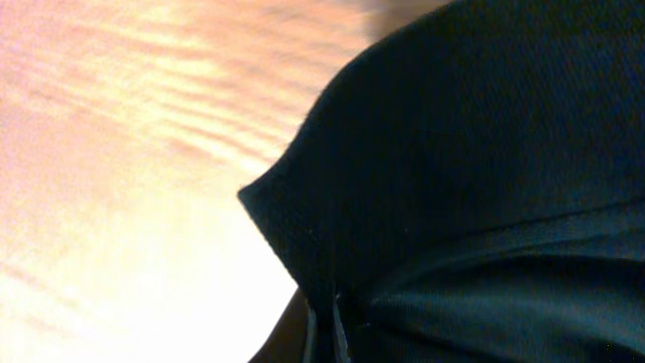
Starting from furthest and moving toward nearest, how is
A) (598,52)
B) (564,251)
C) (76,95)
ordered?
(76,95) > (564,251) > (598,52)

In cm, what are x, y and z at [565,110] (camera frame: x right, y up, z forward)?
(8.8, 2.6, 11.8)

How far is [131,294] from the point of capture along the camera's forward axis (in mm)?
266

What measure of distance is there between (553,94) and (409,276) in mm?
95

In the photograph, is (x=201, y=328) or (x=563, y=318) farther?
(x=201, y=328)

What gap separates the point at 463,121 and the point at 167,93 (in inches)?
6.09

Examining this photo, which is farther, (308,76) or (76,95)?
(76,95)

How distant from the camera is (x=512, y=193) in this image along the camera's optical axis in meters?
0.135

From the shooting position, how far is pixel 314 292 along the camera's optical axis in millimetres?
90

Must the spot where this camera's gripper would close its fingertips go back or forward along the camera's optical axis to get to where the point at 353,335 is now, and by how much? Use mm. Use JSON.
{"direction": "back", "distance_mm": 33}

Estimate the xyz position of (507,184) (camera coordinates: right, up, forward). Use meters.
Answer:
(0.075, -0.001, 0.134)

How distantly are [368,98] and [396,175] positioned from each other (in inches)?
1.39

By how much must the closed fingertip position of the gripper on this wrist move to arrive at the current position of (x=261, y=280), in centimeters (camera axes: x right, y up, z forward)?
(-3.9, -2.9, 11.4)

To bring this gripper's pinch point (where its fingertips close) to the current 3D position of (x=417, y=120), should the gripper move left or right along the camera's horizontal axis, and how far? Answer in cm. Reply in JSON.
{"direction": "right", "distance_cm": 3.9}

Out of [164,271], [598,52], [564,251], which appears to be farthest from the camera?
[164,271]

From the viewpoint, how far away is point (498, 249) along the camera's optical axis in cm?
14.2

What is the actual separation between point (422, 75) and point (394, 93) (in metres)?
0.013

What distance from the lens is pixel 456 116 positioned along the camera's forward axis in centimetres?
13.0

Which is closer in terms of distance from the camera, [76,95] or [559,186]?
[559,186]

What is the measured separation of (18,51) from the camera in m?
0.213

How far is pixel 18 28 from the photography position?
205 mm

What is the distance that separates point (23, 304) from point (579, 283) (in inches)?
18.92

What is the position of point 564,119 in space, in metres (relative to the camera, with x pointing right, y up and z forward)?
(0.088, 0.023, 0.119)

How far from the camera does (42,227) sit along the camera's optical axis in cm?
27.8

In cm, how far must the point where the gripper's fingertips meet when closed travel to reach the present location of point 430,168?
7.6

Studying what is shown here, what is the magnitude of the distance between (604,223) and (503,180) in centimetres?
3.9

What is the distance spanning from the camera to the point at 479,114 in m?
0.127
